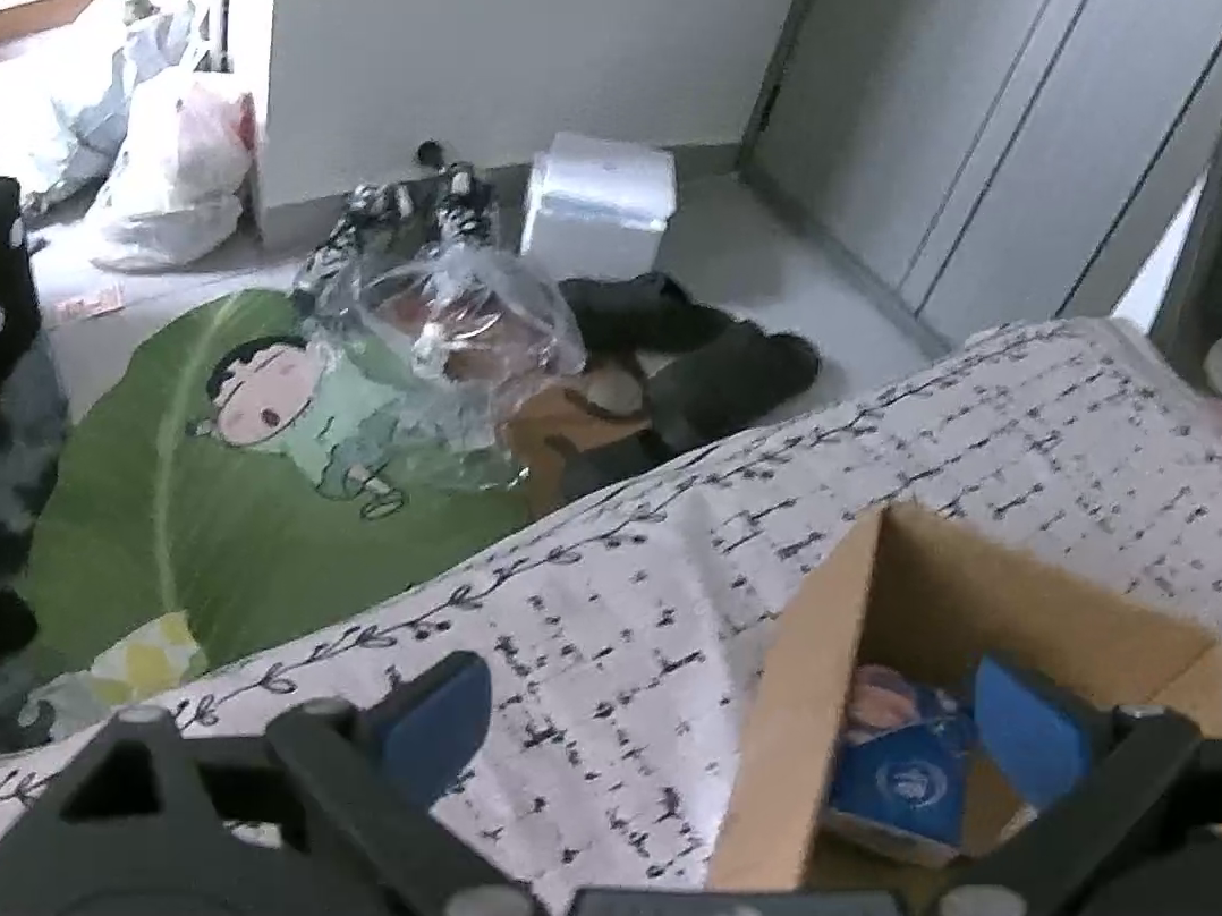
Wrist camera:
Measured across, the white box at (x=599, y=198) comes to 203 millimetres.
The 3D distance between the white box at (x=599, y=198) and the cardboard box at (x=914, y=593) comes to 983 millimetres.
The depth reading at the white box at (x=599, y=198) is 1153 millimetres.
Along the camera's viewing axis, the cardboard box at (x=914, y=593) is 304 millimetres out.
